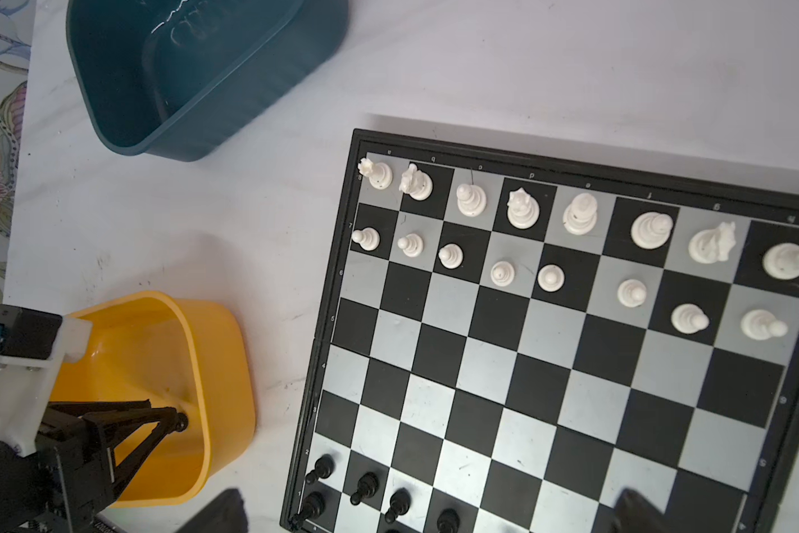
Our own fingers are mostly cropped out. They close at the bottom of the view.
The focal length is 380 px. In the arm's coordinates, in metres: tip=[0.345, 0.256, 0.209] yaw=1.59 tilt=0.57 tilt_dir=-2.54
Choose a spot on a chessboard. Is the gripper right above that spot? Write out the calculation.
Chessboard: at (576, 326)
Going straight down, the gripper lands at: (506, 374)
Offset right in the picture ≈ 0.046 m
Offset up in the picture ≈ 0.032 m
Picture right, in the arm's axes = (cos(yaw), sin(yaw)) = (cos(1.59), sin(1.59)) = (-0.019, 1.000)
Picture up, in the arm's axes = (-sin(yaw), cos(yaw)) = (-1.000, -0.019)
Move = offset right × picture right + offset up × picture up = 0.046 × (-0.019, 1.000) + 0.032 × (-1.000, -0.019) = (-0.033, 0.045) m
Target = tip + move = (0.345, 0.256) + (-0.033, 0.045) = (0.312, 0.301) m
Distance to move = √((-0.033)² + 0.045²) = 0.056 m
Lined up (within 0.02 m)? 0.056 ≥ 0.02, so no
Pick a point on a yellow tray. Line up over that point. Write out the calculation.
Yellow tray: at (164, 347)
Going straight down, the gripper lands at: (506, 374)
Offset right in the picture ≈ -0.348 m
Offset up in the picture ≈ 0.000 m
Picture right, in the arm's axes = (cos(yaw), sin(yaw)) = (cos(1.59), sin(1.59)) = (-0.019, 1.000)
Picture up, in the arm's axes = (-sin(yaw), cos(yaw)) = (-1.000, -0.019)
Move = offset right × picture right + offset up × picture up = -0.348 × (-0.019, 1.000) + 0.000 × (-1.000, -0.019) = (0.007, -0.348) m
Target = tip + move = (0.345, 0.256) + (0.007, -0.348) = (0.352, -0.092) m
Distance to move = √(0.007² + (-0.348)²) = 0.348 m
Already lined up (within 0.02 m)? 0.348 ≥ 0.02, so no
